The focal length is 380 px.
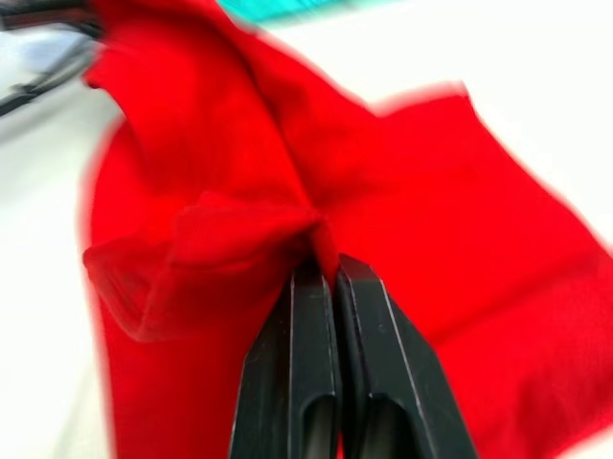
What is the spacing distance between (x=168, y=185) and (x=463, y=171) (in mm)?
161

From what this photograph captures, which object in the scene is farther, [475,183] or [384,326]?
[475,183]

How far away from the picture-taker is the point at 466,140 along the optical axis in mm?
218

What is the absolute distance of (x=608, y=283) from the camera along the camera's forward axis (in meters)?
0.16

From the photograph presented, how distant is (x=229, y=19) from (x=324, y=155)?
0.306 ft

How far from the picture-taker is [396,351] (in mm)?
60

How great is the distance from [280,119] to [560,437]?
181mm

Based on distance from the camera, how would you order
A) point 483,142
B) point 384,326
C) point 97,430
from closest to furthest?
point 384,326
point 97,430
point 483,142

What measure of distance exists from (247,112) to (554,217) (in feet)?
0.55

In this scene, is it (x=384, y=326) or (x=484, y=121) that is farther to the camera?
(x=484, y=121)

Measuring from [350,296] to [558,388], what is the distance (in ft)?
0.37

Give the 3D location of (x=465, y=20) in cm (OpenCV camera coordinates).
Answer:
(13.4, -17.3, 31.1)

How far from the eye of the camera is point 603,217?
172mm

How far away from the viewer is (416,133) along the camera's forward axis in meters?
0.22

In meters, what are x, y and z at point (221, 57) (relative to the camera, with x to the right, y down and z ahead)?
(-0.048, -0.096, 0.211)

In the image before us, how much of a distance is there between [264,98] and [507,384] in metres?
0.17

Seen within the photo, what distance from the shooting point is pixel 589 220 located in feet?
0.57

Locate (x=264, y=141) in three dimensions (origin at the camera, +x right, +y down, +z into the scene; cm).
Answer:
(-2.2, -4.5, 19.8)

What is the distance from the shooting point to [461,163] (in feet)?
0.68

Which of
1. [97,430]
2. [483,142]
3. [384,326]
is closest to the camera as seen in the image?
[384,326]

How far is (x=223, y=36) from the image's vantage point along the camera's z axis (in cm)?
20.8

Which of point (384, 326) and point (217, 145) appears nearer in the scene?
point (384, 326)

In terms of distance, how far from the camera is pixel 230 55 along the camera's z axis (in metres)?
0.21
